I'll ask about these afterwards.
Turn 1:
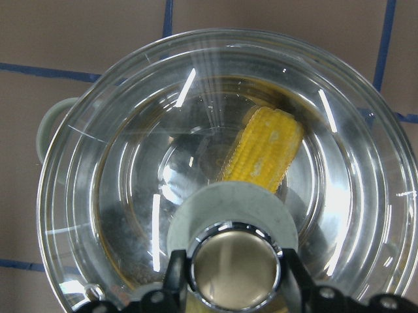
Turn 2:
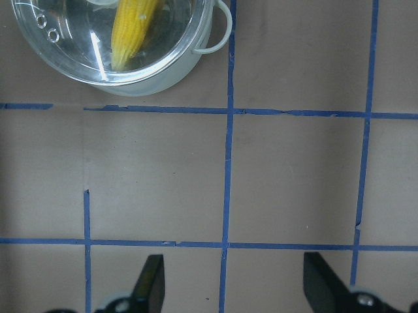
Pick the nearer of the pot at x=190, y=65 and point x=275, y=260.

The pot at x=190, y=65, I think.

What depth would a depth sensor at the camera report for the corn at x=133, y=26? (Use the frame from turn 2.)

Around 16.1 inches.

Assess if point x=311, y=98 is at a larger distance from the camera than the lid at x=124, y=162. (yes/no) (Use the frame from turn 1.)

No.

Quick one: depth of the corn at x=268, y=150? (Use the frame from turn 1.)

10.1 inches, roughly.

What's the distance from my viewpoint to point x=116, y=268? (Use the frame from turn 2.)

About 21.4 inches from the camera.

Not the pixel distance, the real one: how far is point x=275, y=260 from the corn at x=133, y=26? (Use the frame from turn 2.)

My estimate is 17.6 inches.

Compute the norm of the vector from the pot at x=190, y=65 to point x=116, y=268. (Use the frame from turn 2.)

They're about 14.9 inches apart.

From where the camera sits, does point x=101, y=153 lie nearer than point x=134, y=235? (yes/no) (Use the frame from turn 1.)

Yes.

